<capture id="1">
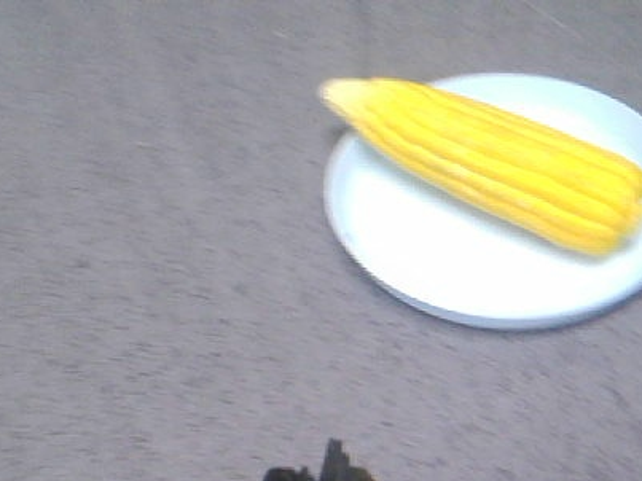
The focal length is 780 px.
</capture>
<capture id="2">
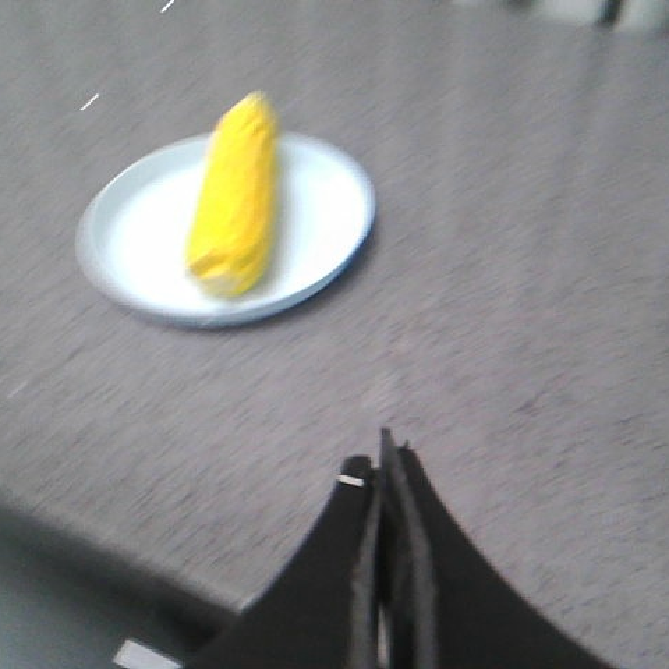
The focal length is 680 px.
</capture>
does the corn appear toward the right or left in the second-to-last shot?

right

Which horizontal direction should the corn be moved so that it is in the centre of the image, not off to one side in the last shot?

right

